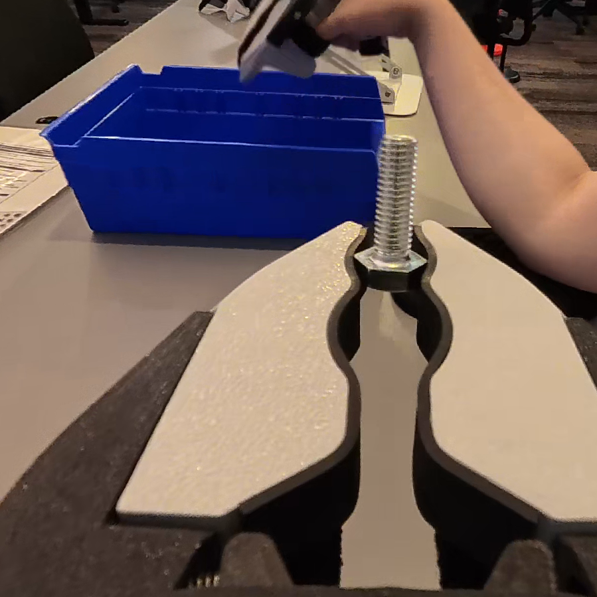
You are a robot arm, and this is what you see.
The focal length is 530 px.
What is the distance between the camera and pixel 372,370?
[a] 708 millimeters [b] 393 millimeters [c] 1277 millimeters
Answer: [b] 393 millimeters
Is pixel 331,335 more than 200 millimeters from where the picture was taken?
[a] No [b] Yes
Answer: [a] No
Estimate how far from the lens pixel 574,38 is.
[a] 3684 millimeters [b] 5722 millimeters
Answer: [a] 3684 millimeters
